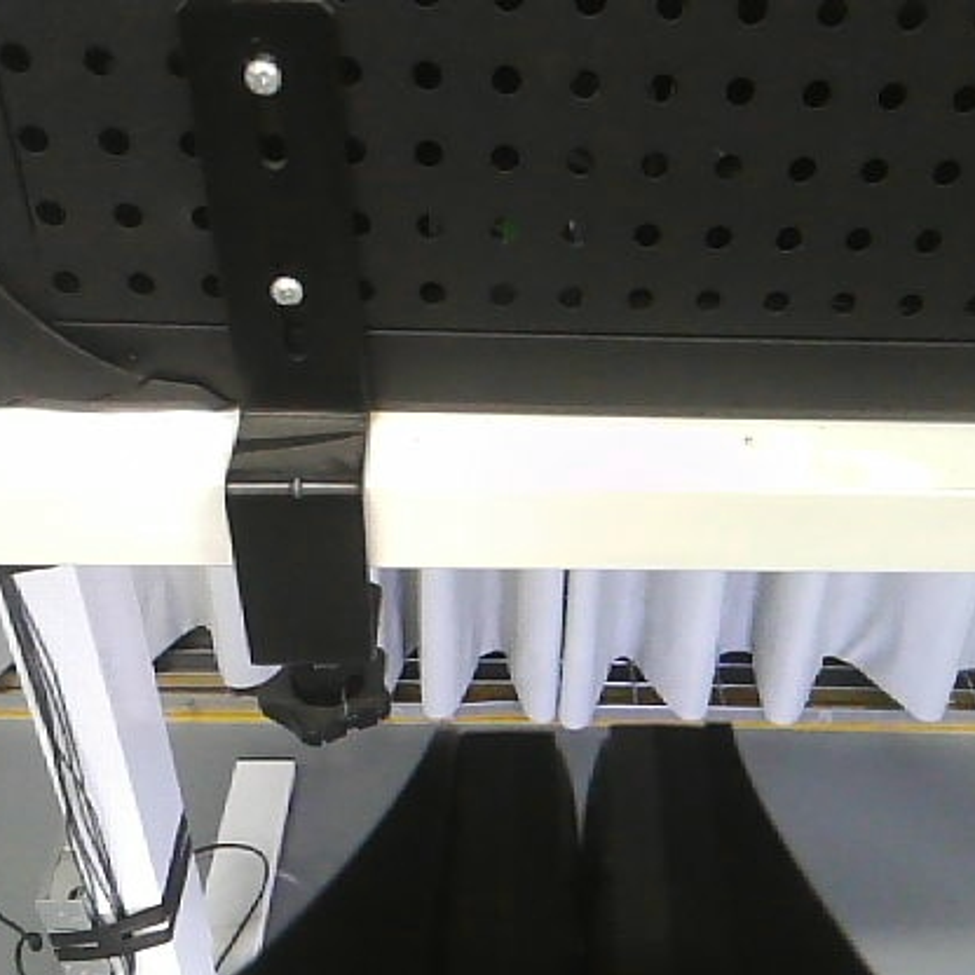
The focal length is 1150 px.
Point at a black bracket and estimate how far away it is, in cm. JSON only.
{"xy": [261, 59], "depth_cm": 22.3}
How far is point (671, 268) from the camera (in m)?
0.262
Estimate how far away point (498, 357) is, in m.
0.274
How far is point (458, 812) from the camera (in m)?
0.094
